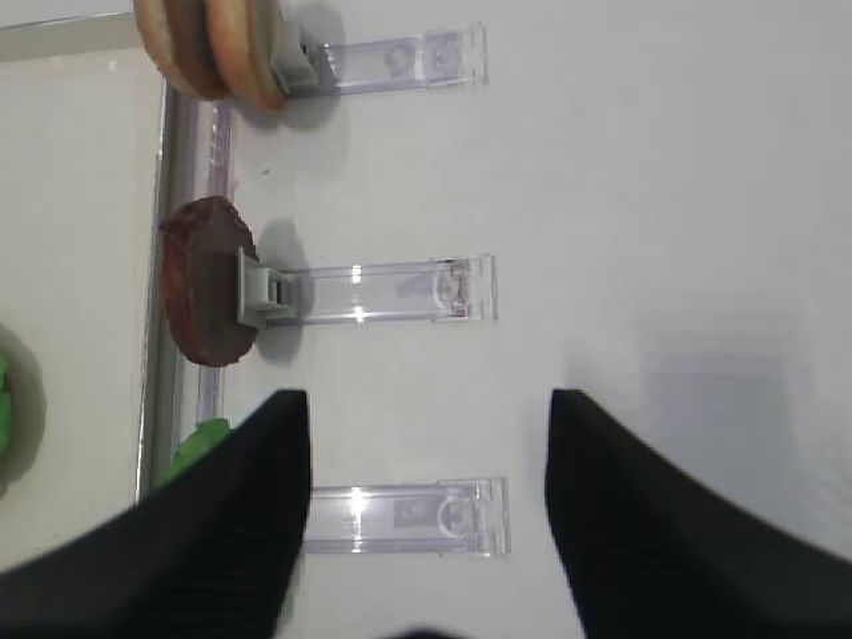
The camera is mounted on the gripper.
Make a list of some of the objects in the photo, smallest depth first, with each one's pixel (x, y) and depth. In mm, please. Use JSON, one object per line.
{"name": "brown toy meat patty", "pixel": [203, 238], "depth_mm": 319}
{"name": "toy burger bun", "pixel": [173, 33], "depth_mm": 329}
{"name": "toy burger bun", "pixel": [240, 32], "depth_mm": 334}
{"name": "clear plastic holder", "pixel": [449, 517], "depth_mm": 355}
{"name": "clear plastic holder", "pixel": [457, 289], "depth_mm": 378}
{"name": "green toy vegetable", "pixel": [5, 398], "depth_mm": 381}
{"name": "clear plastic holder", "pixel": [435, 59], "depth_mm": 408}
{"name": "white tray", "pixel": [81, 132], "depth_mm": 436}

